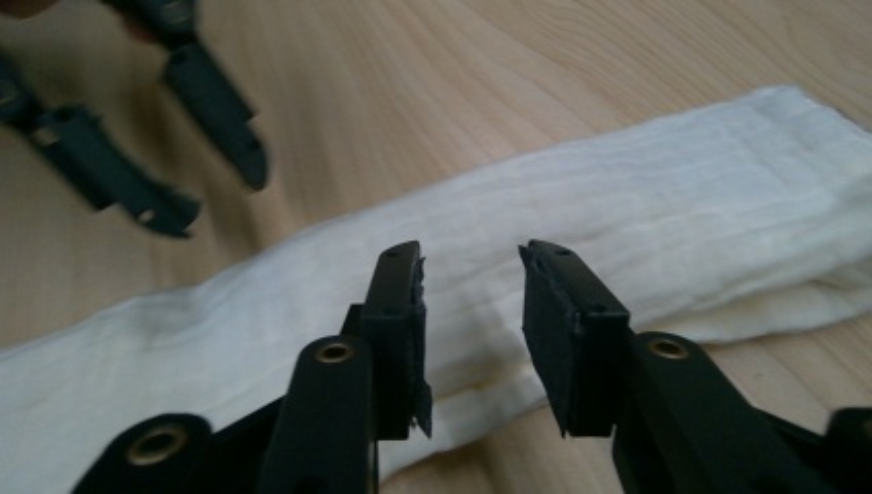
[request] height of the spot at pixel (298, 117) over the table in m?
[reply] 0.00m
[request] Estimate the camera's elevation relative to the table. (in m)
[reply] 0.13m
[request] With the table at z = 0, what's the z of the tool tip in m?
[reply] 0.03m
